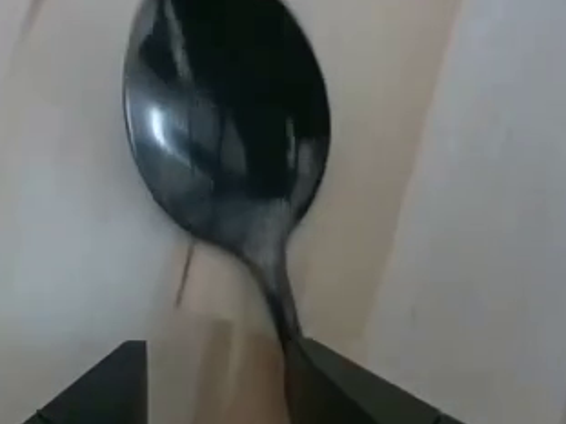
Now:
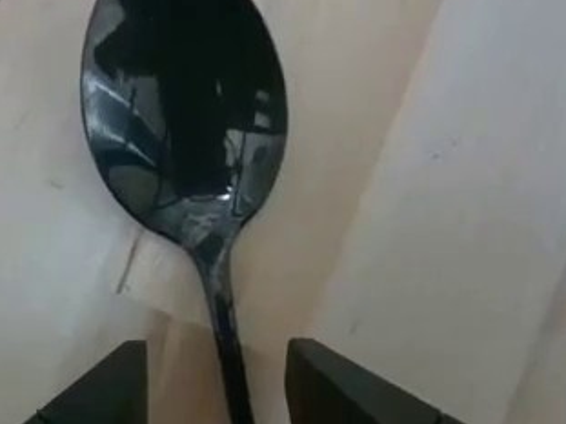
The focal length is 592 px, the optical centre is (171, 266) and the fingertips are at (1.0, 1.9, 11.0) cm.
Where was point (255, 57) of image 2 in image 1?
[297, 58]
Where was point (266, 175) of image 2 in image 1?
[313, 173]
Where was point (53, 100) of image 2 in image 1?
[95, 120]
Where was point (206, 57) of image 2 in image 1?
[249, 66]
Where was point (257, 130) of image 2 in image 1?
[301, 131]
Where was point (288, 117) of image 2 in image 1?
[330, 115]
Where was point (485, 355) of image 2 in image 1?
[539, 341]
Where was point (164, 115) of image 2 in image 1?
[209, 122]
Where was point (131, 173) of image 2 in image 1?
[179, 183]
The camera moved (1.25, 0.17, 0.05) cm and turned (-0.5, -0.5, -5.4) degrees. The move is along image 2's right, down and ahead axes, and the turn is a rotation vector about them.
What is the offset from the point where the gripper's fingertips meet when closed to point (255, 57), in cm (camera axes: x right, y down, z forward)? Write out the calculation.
Match in image 1: (297, 58)
Lens distortion: small
Corrected for the turn = (297, 58) rotated by (0.5, 0.5, 5.4) degrees = (322, 65)
Disparity in x = 322 - 255 = 67 px
Pixels from centre = 322 - 171 = 151 px
Depth = (focal length * move right - pixels from centre * move ahead) / disparity = (592 * 1.25 - 151 * 0.05) / 67 = (740 - 7.55) / 67 = 732.45 / 67 = 10.9 cm
Right of the camera = (x - centre x) * depth / focal length = (255 - 171) * 10.9 / 592 = 1.5 cm
Down from the camera = (y - centre y) * depth / focal length = (57 - 266) * 10.9 / 592 = -3.8 cm
From the fingertips = (right, down, depth) - fingertips = (1.5, -3.8, 10.9) - (1.0, 1.9, 11.0) = (0.5, -5.7, -0.1) cm
Between the fingers? no
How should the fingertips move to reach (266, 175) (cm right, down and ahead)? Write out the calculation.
Match in image 1: (313, 173)
Lens distortion: small
Corrected for the turn = (313, 173) rotated by (0.5, 0.5, 5.4) degrees = (327, 182)
Disparity in x = 327 - 266 = 61 px
Pixels from centre = 327 - 171 = 156 px
Depth = (focal length * move right - pixels from centre * move ahead) / disparity = (592 * 1.25 - 156 * 0.05) / 61 = (740 - 7.8) / 61 = 732.2 / 61 = 12.0 cm
Right of the camera = (x - centre x) * depth / focal length = (266 - 171) * 12.0 / 592 = 1.9 cm
Down from the camera = (y - centre y) * depth / focal length = (175 - 266) * 12.0 / 592 = -1.8 cm
From the fingertips = (right, down, depth) - fingertips = (1.9, -1.8, 12.0) - (1.0, 1.9, 11.0) = (0.9, -3.7, 1.0) cm
Between the fingers? no
